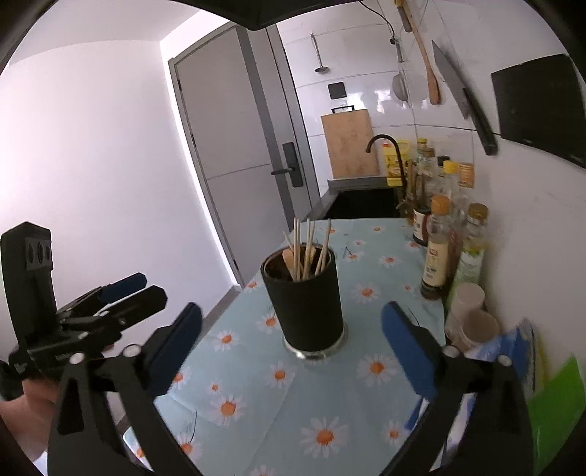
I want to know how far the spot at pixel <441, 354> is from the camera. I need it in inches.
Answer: about 2.5 inches
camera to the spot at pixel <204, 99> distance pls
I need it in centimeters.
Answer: about 126.0 centimeters
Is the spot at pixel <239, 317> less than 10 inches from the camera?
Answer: no
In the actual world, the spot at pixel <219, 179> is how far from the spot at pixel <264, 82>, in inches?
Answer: about 30.6 inches
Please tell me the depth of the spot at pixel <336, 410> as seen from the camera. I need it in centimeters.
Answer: about 24.4 centimeters
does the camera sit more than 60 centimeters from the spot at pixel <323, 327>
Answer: no
